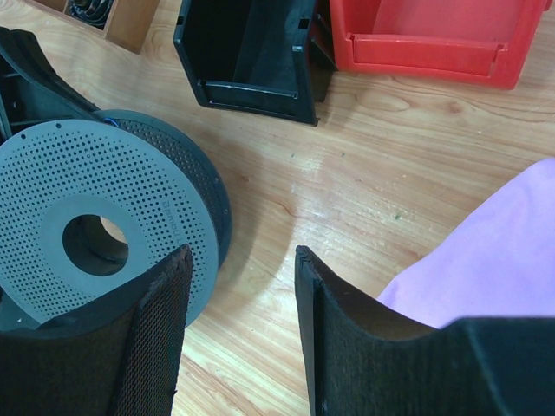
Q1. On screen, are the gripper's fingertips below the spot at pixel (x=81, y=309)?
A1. no

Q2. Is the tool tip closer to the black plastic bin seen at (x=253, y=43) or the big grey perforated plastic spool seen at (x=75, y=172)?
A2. big grey perforated plastic spool

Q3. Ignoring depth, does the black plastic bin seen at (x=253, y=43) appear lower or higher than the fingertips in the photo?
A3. higher

